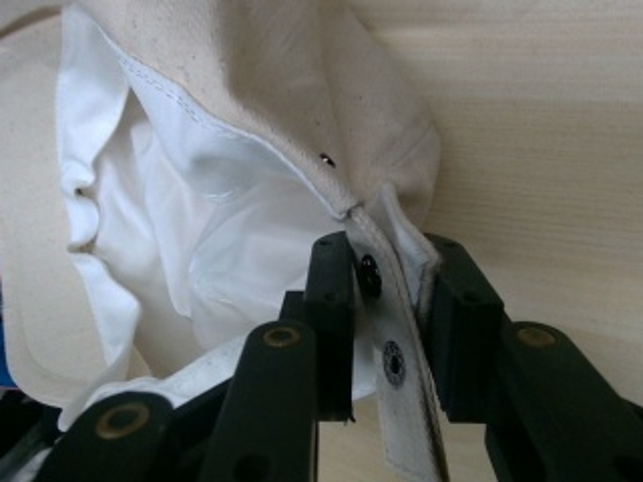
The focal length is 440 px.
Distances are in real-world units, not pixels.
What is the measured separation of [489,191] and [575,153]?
3.2 cm

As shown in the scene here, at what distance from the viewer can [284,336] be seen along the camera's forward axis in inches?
2.97

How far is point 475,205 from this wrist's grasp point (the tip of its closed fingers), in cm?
7.5

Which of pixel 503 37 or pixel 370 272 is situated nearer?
pixel 370 272

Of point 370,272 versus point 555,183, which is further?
point 555,183

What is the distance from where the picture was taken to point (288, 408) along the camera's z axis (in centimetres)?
5.7

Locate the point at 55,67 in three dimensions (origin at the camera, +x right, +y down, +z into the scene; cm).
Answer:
(-12.1, -7.9, 20.5)

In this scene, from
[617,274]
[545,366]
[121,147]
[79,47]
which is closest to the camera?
[545,366]

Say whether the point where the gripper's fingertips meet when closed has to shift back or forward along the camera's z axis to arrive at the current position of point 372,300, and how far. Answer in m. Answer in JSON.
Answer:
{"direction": "back", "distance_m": 0.020}

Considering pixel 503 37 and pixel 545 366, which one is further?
pixel 503 37

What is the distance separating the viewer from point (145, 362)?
0.763ft

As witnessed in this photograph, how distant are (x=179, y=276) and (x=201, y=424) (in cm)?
15.5

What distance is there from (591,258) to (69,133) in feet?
0.766

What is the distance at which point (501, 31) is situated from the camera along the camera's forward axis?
15.5 cm

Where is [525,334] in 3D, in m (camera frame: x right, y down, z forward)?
(0.035, 0.016, 0.072)

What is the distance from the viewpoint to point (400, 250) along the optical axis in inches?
3.48

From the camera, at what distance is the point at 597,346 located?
6.07 inches

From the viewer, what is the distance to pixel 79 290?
23.2 centimetres

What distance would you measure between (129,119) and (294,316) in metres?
0.173

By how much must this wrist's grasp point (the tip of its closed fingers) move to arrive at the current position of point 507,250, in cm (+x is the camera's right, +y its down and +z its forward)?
(5.7, -0.5, 5.3)

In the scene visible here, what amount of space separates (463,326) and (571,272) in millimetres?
106

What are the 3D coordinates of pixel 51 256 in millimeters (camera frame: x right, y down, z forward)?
(-137, 8, 229)

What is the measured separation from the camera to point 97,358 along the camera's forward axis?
23.3 centimetres

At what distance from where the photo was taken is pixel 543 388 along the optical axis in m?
0.059

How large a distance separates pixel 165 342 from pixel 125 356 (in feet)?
0.069

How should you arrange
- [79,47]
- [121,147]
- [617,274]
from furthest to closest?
1. [121,147]
2. [79,47]
3. [617,274]

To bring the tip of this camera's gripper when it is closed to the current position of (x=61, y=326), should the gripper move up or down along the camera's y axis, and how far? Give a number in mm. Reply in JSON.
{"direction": "down", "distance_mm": 35}
